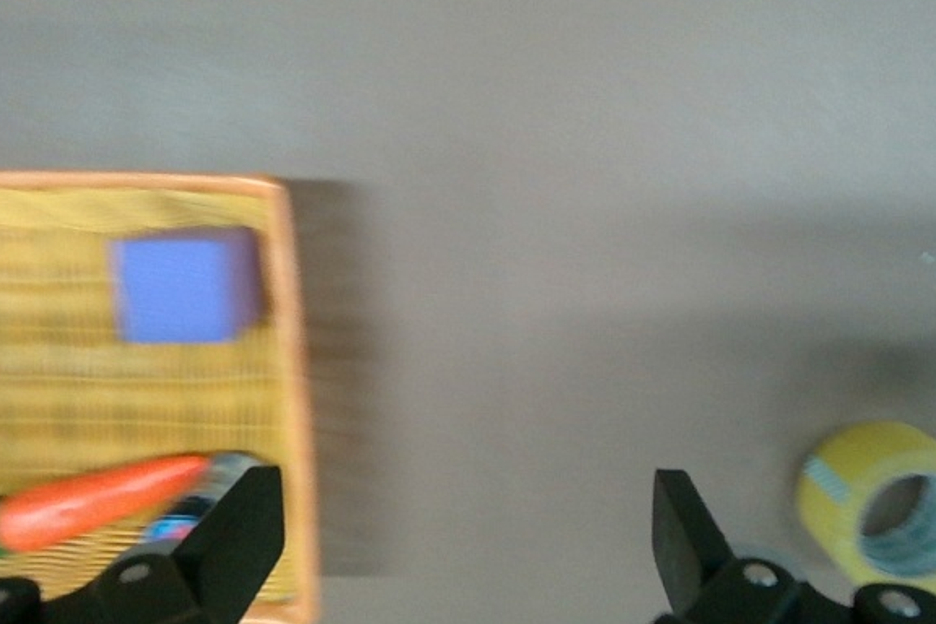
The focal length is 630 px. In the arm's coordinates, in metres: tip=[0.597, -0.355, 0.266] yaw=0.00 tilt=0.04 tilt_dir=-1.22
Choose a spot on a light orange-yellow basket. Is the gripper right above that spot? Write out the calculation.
Light orange-yellow basket: at (291, 408)
Spot straight below the gripper: (487, 310)
Gap right in the picture ≈ -0.113 m
Gap up in the picture ≈ -0.042 m
Picture right, in the arm's axes = (cos(yaw), sin(yaw)) = (cos(0.00), sin(0.00)) = (1.000, 0.000)
Picture up, in the arm's axes = (-sin(yaw), cos(yaw)) = (0.000, 1.000)
Move = gap right * picture right + gap up * picture up = -0.113 * (1.000, 0.000) + (-0.042) * (0.000, 1.000) = (-0.113, -0.042) m
Goal = tip + move = (0.597, -0.355) + (-0.113, -0.042) = (0.484, -0.397) m
Length of the move = sqrt((-0.113)^2 + (-0.042)^2) = 0.121 m
Lined up (within 0.02 m)? 0.121 >= 0.02, so no
